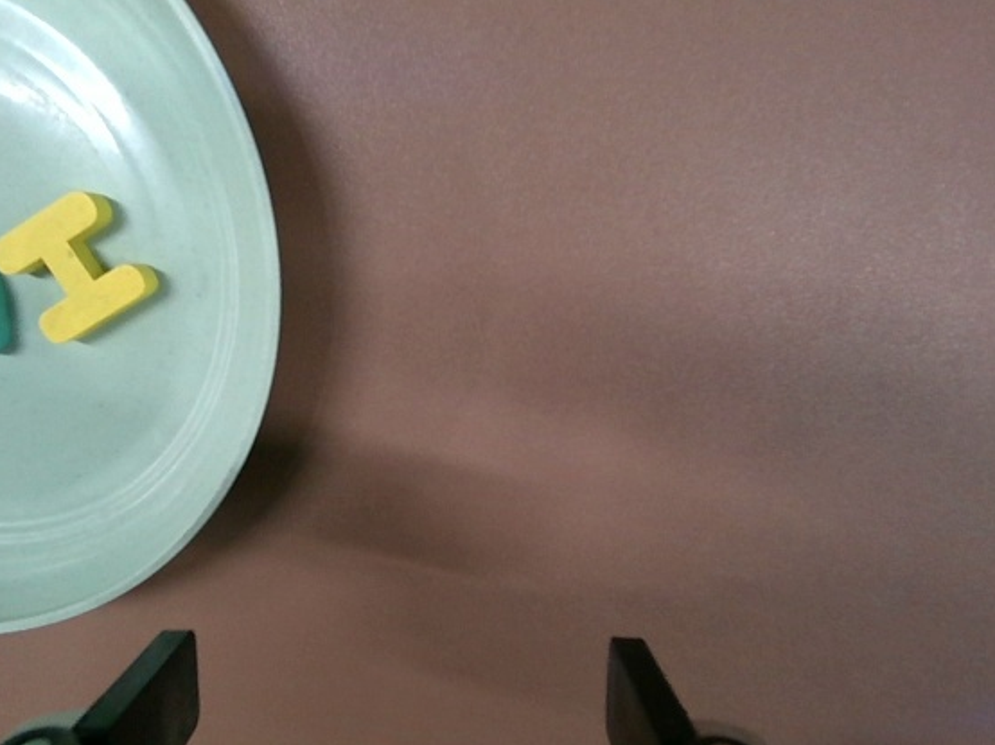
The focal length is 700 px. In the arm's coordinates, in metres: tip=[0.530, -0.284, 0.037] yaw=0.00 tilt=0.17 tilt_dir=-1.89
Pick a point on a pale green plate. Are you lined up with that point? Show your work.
Pale green plate: at (40, 473)
Going straight down, the gripper lands at: (420, 579)
Error right in the image ≈ -0.109 m
Error up in the image ≈ 0.036 m
Image right, in the arm's axes = (cos(yaw), sin(yaw)) = (cos(0.00), sin(0.00)) = (1.000, 0.000)
Image up, in the arm's axes = (-sin(yaw), cos(yaw)) = (0.000, 1.000)
Move = error right * image right + error up * image up = -0.109 * (1.000, 0.000) + 0.036 * (0.000, 1.000) = (-0.109, 0.036) m
Goal = tip + move = (0.530, -0.284) + (-0.109, 0.036) = (0.421, -0.248) m
Distance to move = sqrt((-0.109)^2 + 0.036^2) = 0.115 m
Lined up (within 0.02 m)? 0.115 >= 0.02, so no
